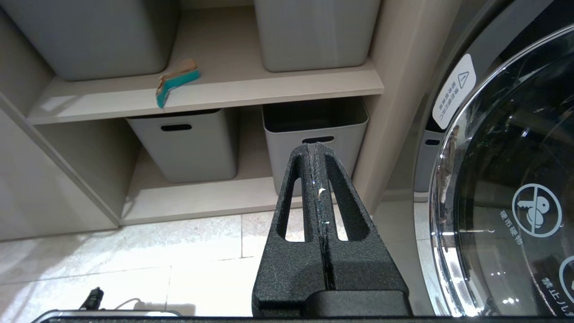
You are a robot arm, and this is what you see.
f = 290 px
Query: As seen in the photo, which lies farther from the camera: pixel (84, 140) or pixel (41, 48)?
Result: Pixel (84, 140).
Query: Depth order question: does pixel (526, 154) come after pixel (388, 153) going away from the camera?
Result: No.
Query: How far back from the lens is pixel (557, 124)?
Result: 251 millimetres.
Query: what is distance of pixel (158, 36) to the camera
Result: 608 millimetres.
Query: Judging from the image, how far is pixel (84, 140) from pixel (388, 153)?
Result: 749 millimetres.
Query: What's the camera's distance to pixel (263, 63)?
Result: 615 millimetres.
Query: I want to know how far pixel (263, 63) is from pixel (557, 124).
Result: 499 millimetres.
